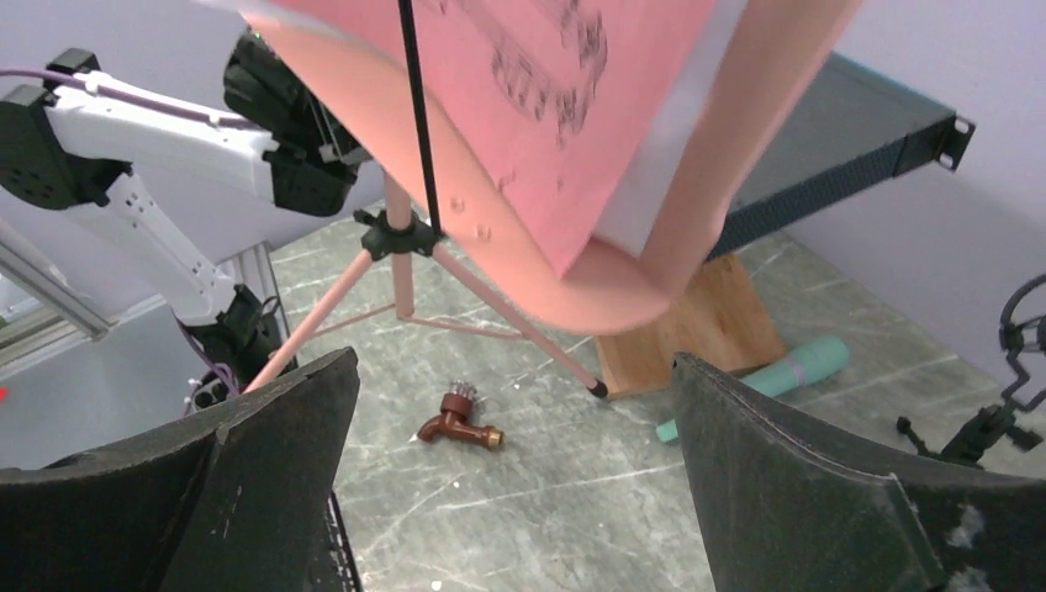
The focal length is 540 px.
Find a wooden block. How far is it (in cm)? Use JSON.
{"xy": [717, 326], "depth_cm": 68.5}
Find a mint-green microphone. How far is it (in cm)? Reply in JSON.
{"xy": [818, 358], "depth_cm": 60.1}
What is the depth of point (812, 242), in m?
0.75
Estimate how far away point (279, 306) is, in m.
0.87
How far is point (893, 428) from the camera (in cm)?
57.6
